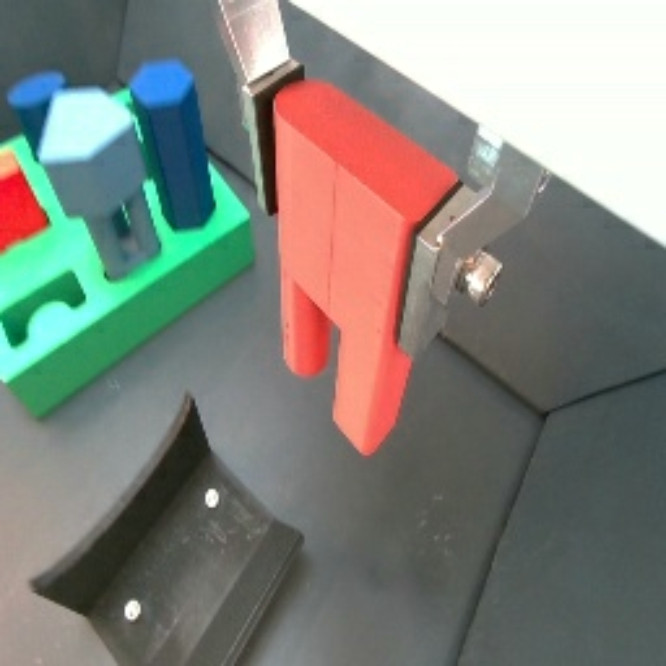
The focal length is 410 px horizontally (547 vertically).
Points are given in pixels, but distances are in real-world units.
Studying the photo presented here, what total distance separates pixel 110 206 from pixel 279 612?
0.853ft

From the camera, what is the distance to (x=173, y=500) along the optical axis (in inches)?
12.47

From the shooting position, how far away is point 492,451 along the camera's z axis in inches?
14.09

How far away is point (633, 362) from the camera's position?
1.087 ft

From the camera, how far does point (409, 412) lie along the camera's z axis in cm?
37.1

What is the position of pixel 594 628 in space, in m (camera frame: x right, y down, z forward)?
(0.163, 0.135, 0.244)

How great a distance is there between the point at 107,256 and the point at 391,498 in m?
0.281

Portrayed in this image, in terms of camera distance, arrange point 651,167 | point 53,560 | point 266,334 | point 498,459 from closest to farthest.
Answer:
1. point 651,167
2. point 53,560
3. point 498,459
4. point 266,334

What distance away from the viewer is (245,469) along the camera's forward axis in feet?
1.113

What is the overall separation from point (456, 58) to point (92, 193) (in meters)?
0.295

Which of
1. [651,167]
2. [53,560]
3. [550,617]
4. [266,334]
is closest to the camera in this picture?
[651,167]

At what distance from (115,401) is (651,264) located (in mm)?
457

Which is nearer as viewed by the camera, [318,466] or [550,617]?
[550,617]

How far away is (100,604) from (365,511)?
0.200 meters

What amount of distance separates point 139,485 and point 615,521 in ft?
1.063

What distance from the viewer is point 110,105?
0.301m

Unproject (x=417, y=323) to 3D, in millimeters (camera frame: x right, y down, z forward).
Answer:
(27, -2, 119)

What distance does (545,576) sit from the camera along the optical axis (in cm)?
27.9

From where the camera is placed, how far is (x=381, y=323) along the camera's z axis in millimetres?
131

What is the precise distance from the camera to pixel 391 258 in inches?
4.53

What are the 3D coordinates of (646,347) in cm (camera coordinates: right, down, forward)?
(26.1, 0.9, 32.7)

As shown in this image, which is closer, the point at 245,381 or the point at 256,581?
the point at 256,581

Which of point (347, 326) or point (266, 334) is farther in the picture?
point (266, 334)
